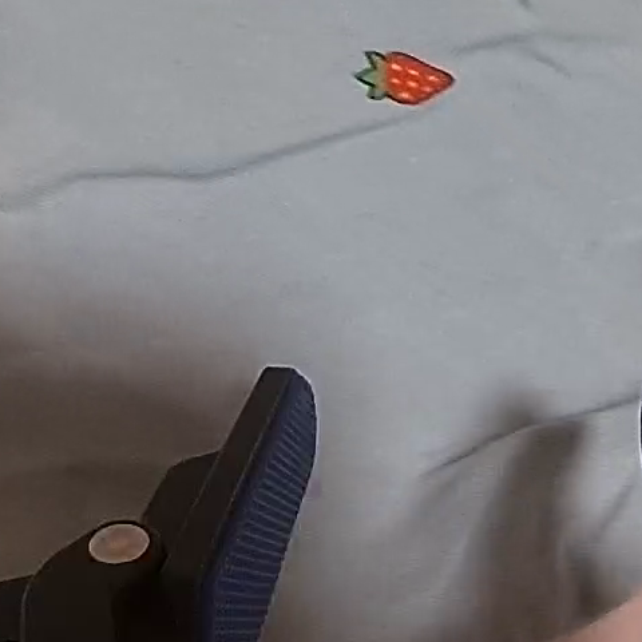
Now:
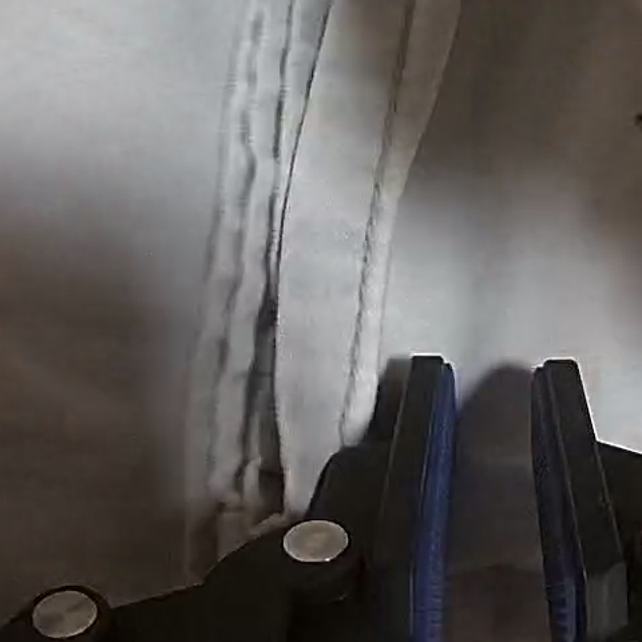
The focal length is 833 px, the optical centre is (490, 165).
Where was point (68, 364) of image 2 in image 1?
moved
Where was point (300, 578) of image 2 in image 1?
on the gripper
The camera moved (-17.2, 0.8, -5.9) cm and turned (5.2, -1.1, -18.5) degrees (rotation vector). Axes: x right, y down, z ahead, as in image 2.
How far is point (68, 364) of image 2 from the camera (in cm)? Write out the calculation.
Same point in image 1: it moved, so can't triangulate
Depth ≈ 8.7 cm
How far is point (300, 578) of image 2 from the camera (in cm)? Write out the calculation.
Same point in image 1: it moves with the camera, so can't triangulate
Depth ≈ 6.7 cm
